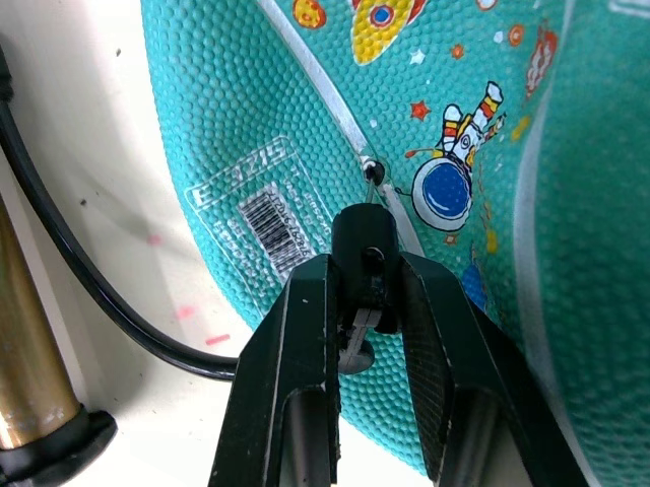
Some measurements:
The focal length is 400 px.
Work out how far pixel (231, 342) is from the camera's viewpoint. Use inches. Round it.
Roughly 7 inches.
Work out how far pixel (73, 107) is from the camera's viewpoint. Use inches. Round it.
Roughly 7 inches.
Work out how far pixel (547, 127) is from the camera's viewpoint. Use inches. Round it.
Roughly 3 inches.
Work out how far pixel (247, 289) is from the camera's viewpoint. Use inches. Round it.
Roughly 4 inches.
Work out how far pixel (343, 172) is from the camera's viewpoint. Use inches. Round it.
Roughly 5 inches.
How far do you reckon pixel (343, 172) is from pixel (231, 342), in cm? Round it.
Roughly 10 centimetres.
